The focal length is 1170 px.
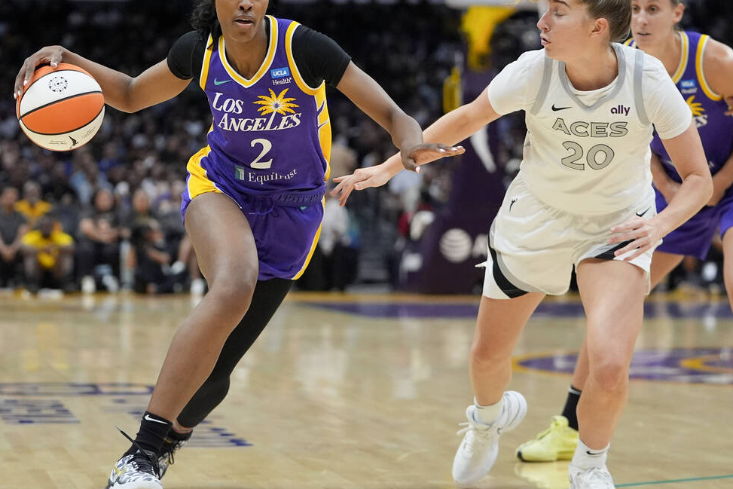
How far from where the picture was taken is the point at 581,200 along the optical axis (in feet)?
13.6

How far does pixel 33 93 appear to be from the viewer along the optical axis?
167 inches

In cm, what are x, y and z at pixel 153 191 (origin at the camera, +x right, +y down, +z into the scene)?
(-295, -74, 1611)

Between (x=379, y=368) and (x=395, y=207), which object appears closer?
(x=379, y=368)

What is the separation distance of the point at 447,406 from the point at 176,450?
82.9 inches

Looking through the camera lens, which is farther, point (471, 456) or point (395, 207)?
point (395, 207)

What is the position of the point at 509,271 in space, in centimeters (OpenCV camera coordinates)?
(52, 10, 428)

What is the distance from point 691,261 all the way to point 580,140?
1256 cm

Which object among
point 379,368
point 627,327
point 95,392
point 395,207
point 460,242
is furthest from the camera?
point 395,207

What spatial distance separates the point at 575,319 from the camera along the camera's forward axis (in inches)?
469

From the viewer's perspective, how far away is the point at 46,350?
872 cm

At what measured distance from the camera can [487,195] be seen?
1436cm

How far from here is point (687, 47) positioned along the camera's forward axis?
5094 mm

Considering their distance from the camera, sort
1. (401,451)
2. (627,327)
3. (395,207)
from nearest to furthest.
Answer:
(627,327)
(401,451)
(395,207)

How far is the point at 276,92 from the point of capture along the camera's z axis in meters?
4.17

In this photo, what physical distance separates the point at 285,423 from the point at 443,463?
3.79 ft

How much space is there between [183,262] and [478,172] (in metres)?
3.93

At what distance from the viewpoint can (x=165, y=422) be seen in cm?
399

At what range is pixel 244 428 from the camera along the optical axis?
18.7 feet

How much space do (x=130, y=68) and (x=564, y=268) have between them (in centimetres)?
1987

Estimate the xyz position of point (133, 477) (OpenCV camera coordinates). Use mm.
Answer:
(-768, 768, 3857)

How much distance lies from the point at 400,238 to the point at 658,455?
36.6 feet
